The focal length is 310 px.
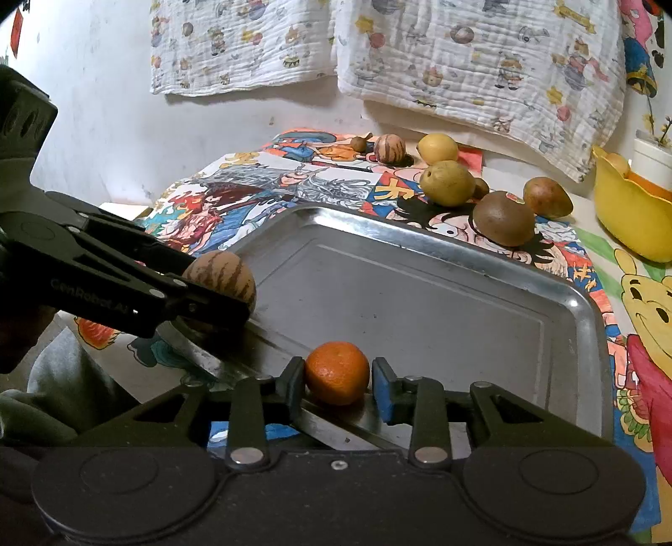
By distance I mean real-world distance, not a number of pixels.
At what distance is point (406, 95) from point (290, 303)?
15.14 inches

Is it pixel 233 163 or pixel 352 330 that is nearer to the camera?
pixel 352 330

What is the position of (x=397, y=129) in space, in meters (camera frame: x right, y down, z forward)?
(0.099, -0.275, 0.486)

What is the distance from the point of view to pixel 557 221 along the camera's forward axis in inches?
13.33

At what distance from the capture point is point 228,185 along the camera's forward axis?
361 mm

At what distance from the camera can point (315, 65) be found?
17.23 inches

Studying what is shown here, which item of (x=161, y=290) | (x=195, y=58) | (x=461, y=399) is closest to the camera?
(x=461, y=399)

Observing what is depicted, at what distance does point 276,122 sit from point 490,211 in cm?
47.9

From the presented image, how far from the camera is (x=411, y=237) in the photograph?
0.897 ft

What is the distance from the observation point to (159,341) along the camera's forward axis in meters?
0.191

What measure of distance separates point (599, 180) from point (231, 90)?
0.681 m

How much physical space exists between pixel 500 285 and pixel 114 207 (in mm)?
1244

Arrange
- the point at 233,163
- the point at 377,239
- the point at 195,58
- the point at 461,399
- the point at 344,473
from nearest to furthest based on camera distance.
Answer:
the point at 344,473, the point at 461,399, the point at 377,239, the point at 233,163, the point at 195,58

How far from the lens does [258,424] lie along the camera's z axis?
0.221 ft

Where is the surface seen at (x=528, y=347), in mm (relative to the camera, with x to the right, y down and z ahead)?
(132, 41, 189)

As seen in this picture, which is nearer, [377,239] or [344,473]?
[344,473]

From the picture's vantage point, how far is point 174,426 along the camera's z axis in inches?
2.41

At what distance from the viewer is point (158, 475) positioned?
1.73 inches

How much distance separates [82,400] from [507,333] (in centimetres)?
29.8

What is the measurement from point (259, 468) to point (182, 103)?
82.6 centimetres

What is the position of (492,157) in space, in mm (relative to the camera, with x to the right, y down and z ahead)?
(256, -222, 453)

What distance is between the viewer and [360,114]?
49.9 centimetres
